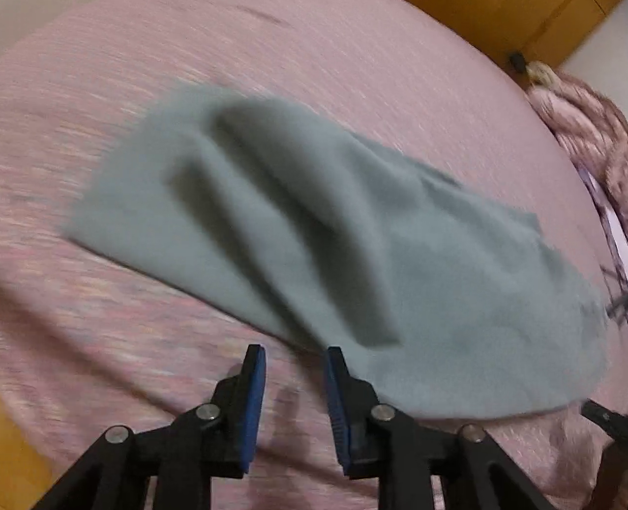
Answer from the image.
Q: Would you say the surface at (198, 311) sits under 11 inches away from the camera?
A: Yes
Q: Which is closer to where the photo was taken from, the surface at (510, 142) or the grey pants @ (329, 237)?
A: The grey pants @ (329, 237)
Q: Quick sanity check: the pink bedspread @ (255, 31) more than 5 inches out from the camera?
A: Yes
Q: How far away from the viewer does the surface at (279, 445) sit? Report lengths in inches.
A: 5.1 inches
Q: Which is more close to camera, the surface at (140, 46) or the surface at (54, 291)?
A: The surface at (54, 291)
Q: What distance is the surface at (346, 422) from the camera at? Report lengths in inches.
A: 3.1 inches
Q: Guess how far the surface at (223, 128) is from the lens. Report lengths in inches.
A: 7.2 inches
